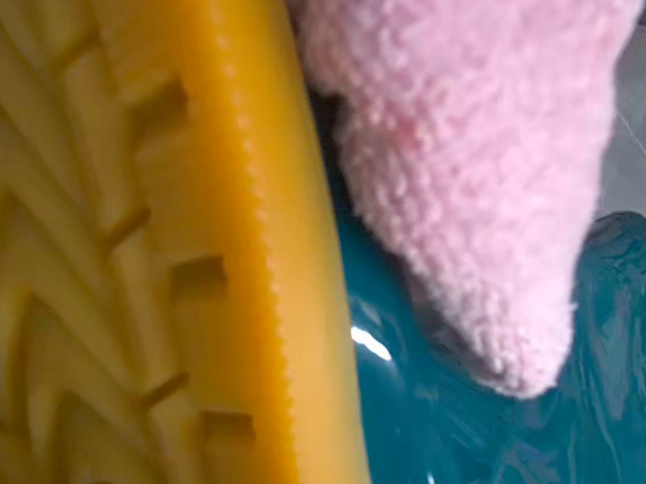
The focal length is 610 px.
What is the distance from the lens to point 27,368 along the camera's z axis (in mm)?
77

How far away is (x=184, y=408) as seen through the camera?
0.062 metres

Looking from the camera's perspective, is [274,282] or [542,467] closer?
[274,282]

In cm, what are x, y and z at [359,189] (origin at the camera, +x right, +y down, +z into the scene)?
(0.4, -0.5, 6.4)

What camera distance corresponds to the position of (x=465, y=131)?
5.7 centimetres

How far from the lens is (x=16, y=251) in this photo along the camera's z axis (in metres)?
0.073

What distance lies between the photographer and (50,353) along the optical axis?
0.241 ft

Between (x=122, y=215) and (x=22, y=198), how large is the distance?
1.7 cm

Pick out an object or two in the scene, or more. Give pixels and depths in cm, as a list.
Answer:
- sole (77, 183): 6.5 cm

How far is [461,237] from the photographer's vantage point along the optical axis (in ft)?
0.199

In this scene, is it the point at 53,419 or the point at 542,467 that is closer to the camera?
the point at 53,419

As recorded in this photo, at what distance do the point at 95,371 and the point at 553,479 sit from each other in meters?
0.088

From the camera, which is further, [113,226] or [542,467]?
[542,467]

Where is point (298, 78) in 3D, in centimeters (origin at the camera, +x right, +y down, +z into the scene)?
(-0.2, -1.4, 5.9)

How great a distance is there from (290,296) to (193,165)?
0.014 meters

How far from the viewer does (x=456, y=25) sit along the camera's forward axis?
0.054m

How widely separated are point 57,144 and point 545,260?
53 millimetres

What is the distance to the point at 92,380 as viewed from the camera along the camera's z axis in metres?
0.070
